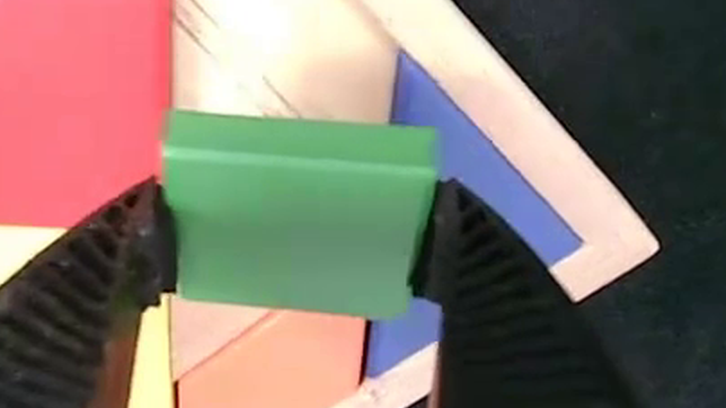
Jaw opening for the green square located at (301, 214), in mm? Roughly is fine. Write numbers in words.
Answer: Thirty-eight millimetres
